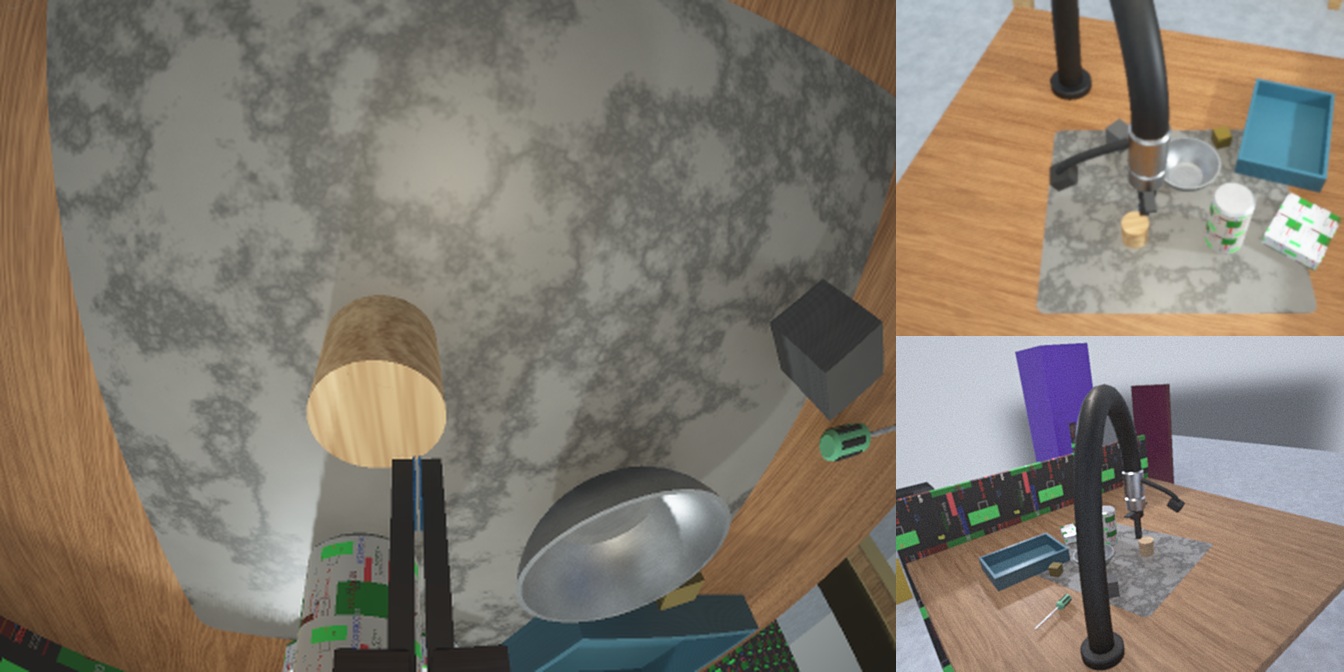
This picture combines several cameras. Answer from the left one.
1. Along the tool's pointing axis, how far past the tip is the tray seen at (635, 626) (m)?
0.024
2. Along the tool's pointing axis, how far past the tip is the screwdriver seen at (851, 439) (m)?
0.041
3. Along the tool's pointing axis, how far past the tip is the bowl seen at (618, 544) (m)?
0.048
4. In the wrist image, what vertical offset does the bowl seen at (618, 544) have from the end effector's pointing axis (m)? Use signs: + is down.
0.125
5. Is the tray seen at (635, 626) on the left or right of the gripper as seen in the photo?
right
6. I need to line up with the bowl seen at (618, 544). How far sideways (m)? Positive means right.
0.127
7. Give the two-axis move, ignoring depth, that centers the gripper on the screwdriver seen at (851, 439). [m] Positive means right and down.
(0.288, 0.051)
